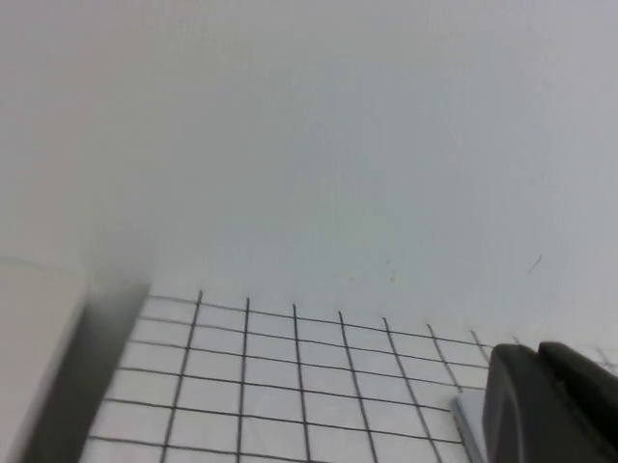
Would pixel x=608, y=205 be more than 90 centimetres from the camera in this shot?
No.
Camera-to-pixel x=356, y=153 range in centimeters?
55.9 centimetres.
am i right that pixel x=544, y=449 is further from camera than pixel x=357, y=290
No.
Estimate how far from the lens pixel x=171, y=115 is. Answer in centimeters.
53.2 centimetres.
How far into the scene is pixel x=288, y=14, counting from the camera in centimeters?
50.5 centimetres.
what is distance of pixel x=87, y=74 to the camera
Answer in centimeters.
51.3 centimetres.
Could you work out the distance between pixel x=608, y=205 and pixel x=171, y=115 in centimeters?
44.2 centimetres.
